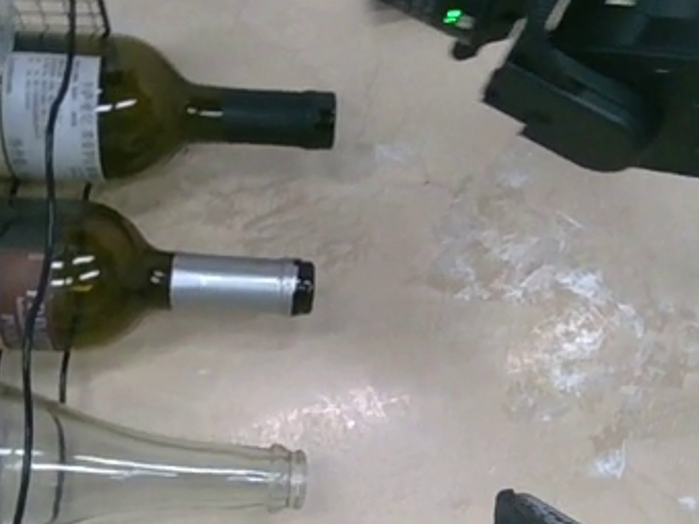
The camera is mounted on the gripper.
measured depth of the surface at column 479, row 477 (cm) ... 47.2
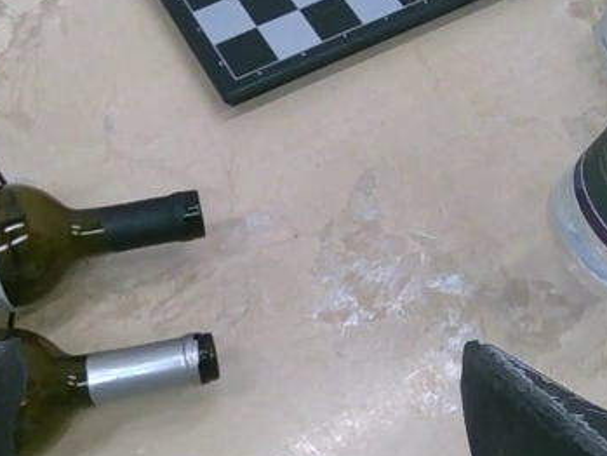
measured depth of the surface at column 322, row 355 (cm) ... 46.6
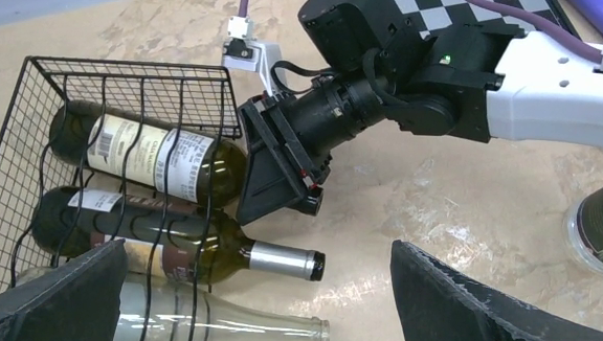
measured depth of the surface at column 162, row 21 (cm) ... 63.3
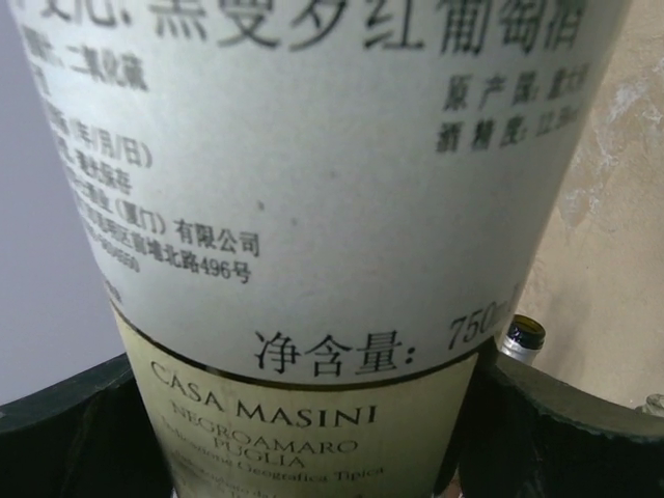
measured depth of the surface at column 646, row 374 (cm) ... 27.8
